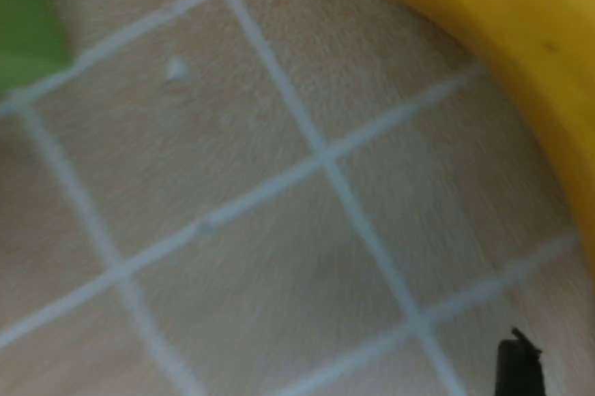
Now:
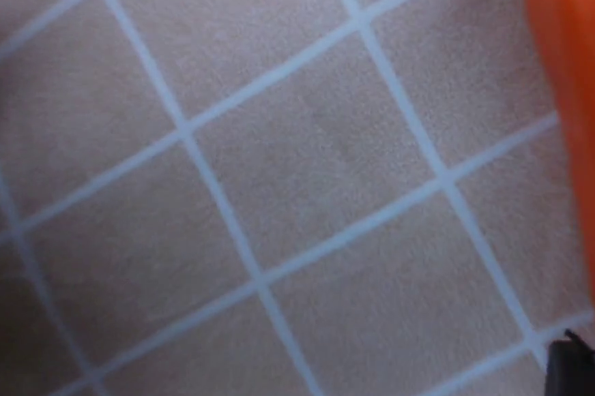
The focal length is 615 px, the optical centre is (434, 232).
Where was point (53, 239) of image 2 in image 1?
out of view
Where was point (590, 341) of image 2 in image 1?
on the gripper
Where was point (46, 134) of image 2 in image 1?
out of view
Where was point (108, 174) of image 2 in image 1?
out of view
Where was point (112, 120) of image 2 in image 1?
out of view
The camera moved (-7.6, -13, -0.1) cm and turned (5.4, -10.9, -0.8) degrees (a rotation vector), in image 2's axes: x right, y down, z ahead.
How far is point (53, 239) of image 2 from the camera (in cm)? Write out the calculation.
Match in image 1: out of view, so can't triangulate
Depth by eye ≈ 14.5 cm
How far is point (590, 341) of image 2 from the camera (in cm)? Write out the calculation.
Match in image 1: it moves with the camera, so can't triangulate
Depth by eye ≈ 12.6 cm
